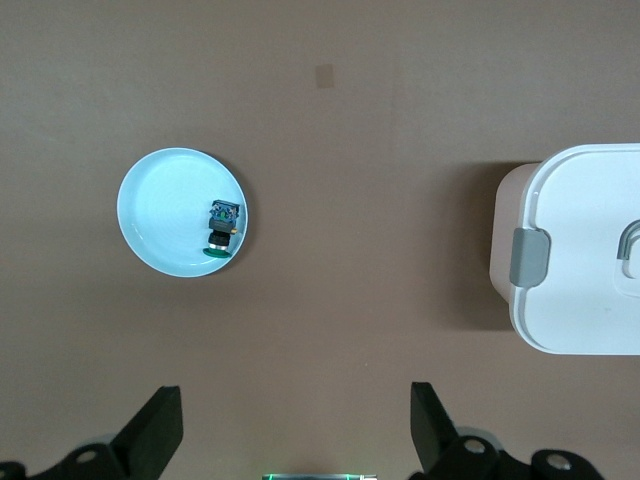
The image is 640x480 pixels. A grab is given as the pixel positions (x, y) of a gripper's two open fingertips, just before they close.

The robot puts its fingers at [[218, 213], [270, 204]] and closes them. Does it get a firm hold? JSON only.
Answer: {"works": false, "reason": "finger_hits_object"}

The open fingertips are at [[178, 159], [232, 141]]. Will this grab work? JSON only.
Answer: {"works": false, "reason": "slips"}

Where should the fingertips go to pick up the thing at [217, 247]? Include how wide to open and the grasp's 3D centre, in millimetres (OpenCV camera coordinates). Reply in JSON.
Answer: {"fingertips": [[203, 230], [256, 215]], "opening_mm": 81, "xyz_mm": [-134, -30, 558]}

